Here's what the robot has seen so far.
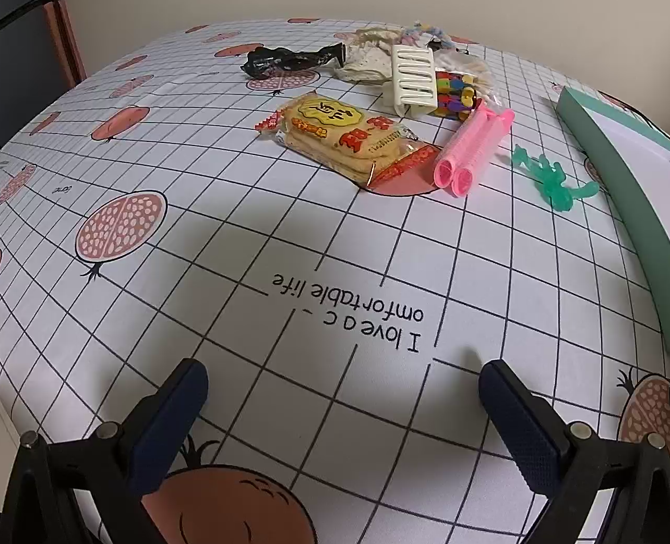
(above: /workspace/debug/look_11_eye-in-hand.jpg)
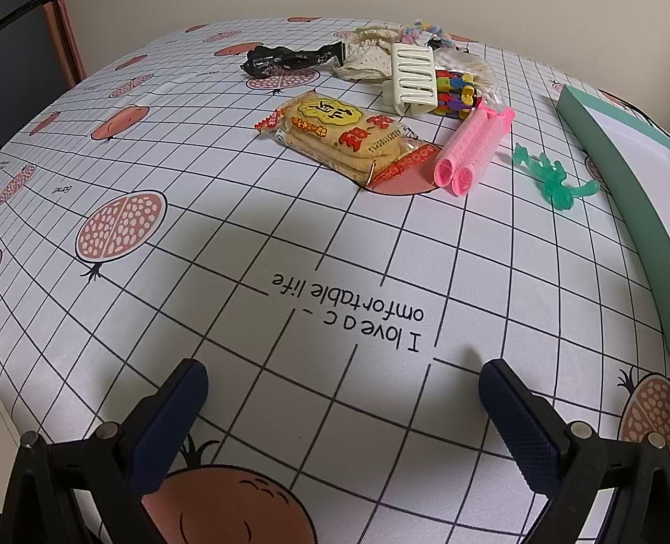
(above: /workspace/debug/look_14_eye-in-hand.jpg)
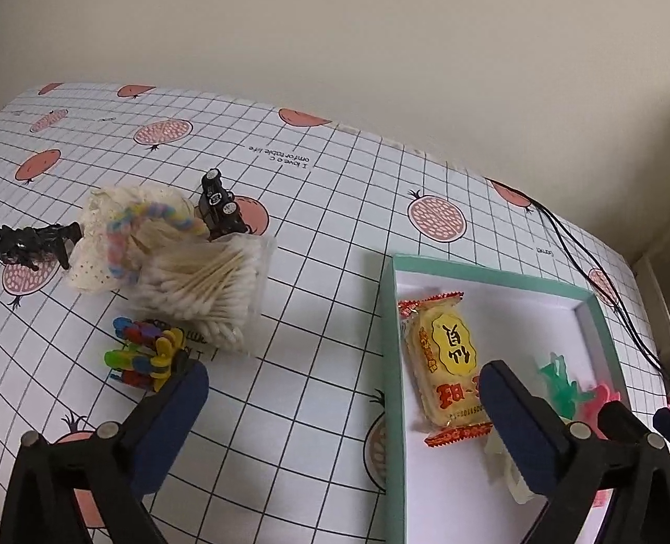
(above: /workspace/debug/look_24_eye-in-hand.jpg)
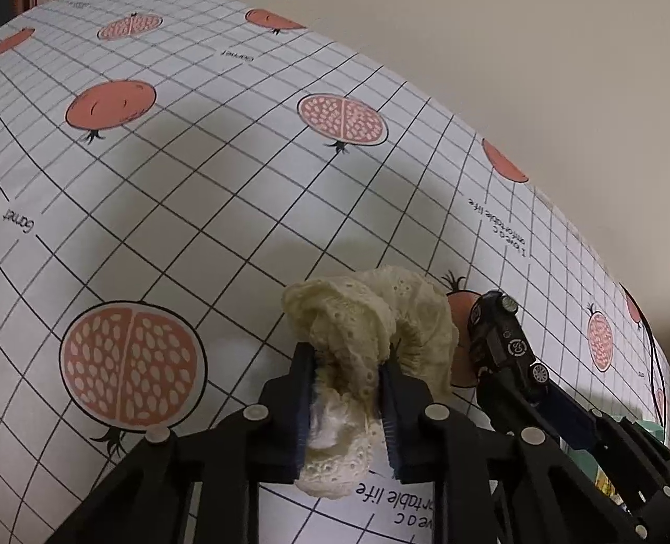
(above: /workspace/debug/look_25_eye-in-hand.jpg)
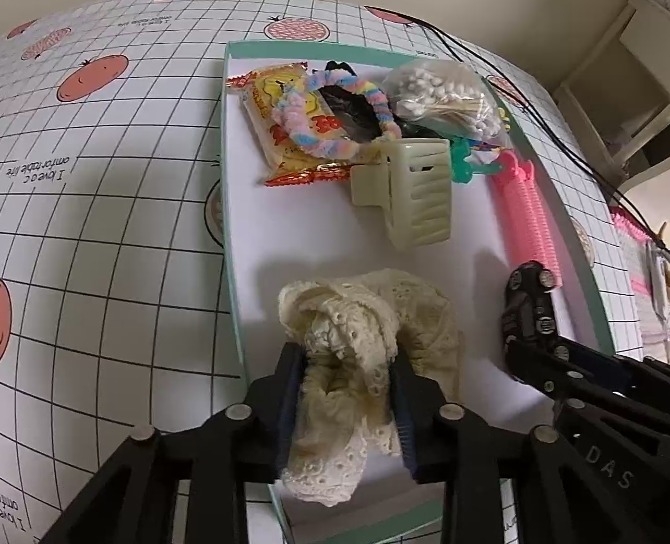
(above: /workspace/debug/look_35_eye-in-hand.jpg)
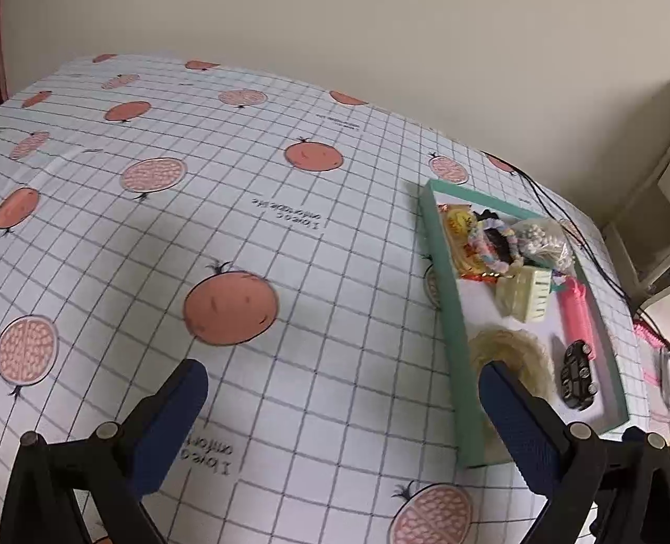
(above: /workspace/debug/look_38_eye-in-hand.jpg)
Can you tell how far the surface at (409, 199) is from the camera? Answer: Looks like 0.352m.
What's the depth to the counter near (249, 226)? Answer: Around 0.272m.
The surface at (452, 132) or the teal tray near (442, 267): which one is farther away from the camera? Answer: The surface at (452, 132) is the farther one.
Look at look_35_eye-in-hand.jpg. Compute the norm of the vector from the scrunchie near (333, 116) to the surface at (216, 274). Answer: Looks like 0.107m.
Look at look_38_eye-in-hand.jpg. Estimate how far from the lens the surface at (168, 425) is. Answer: It's 0.075m away.
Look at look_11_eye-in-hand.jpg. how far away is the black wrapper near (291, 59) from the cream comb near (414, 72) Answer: I'd say 0.130m.
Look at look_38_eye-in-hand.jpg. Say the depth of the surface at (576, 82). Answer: Roughly 0.374m from the viewpoint.
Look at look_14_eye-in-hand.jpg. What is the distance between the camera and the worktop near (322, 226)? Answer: 0.155m, roughly.
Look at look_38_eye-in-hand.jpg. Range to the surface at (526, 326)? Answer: It's about 0.283m away.
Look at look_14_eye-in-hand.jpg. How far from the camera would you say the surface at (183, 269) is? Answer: Somewhere near 0.142m.
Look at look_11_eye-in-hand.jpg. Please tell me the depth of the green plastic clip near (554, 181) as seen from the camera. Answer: That's 0.165m.
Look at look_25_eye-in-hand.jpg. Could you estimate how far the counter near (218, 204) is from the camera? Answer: The depth is 0.159m.
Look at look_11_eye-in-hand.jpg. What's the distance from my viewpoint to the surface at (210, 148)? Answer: Maybe 0.202m.
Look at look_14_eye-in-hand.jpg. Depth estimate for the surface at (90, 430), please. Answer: Its depth is about 0.095m.
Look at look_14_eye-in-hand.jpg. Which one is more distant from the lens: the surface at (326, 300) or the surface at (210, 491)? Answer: The surface at (326, 300) lies farther out.
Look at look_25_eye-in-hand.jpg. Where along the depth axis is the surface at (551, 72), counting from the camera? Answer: It's roughly 0.223m from the lens.
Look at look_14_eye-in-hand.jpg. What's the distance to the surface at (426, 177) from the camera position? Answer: Somewhere near 0.176m.
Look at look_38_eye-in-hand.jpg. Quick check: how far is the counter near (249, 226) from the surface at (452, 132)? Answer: It comes to 0.443m.
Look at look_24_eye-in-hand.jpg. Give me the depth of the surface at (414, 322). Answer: I'd say 0.197m.
